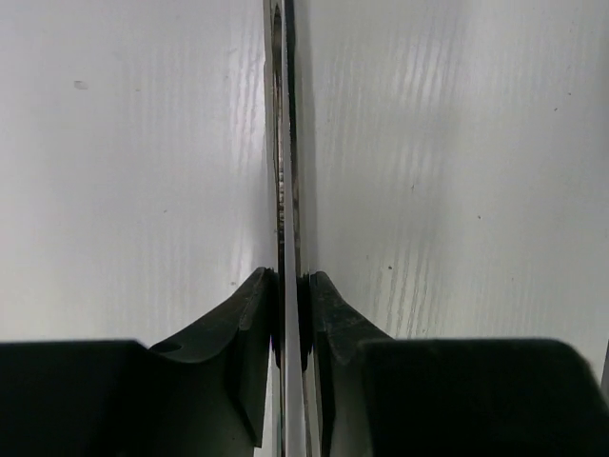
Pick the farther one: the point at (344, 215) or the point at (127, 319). the point at (344, 215)
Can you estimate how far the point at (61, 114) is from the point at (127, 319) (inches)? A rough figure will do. 4 inches
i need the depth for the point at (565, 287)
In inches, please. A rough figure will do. 6 inches
